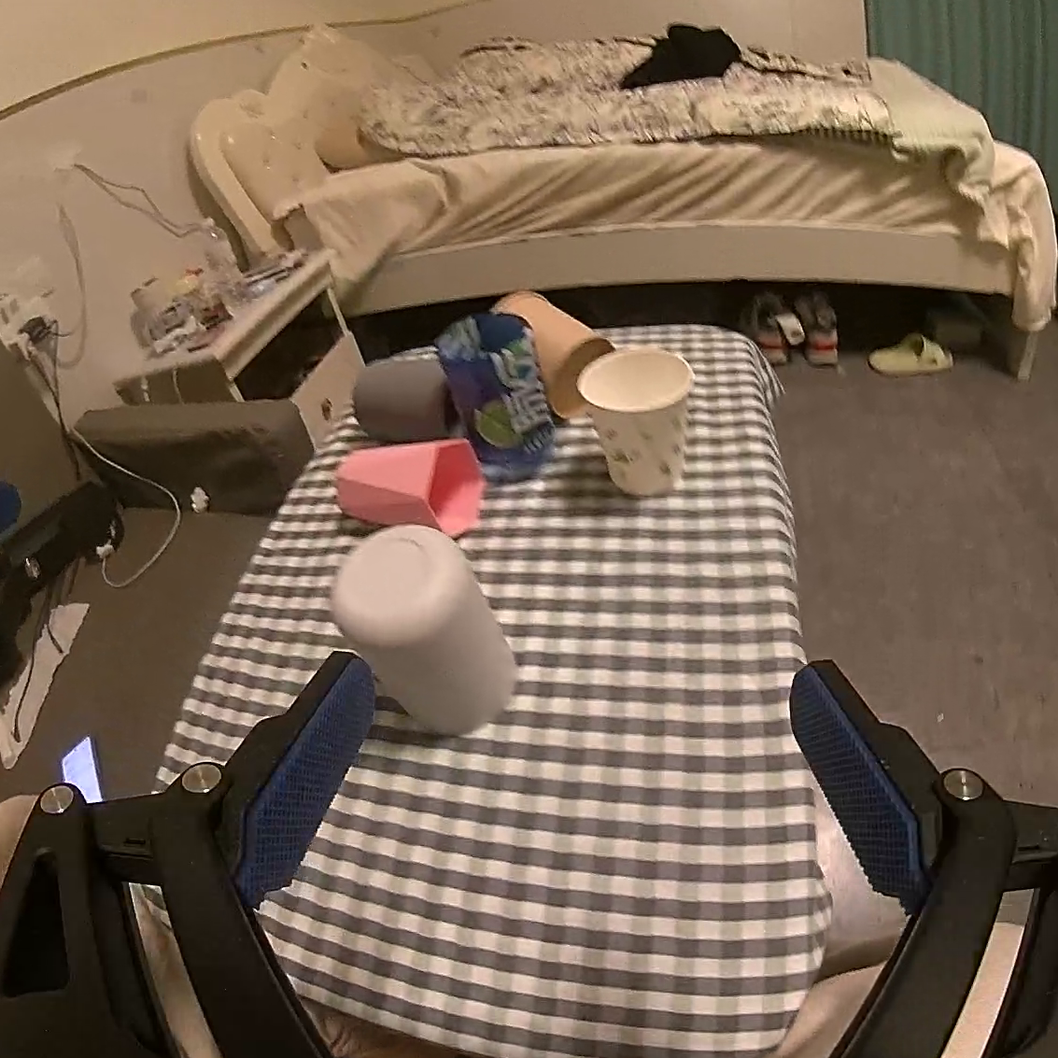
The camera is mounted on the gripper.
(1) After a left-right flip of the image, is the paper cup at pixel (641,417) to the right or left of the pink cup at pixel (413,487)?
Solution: left
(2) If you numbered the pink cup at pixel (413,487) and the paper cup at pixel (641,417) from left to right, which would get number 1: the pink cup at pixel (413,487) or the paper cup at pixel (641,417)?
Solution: the pink cup
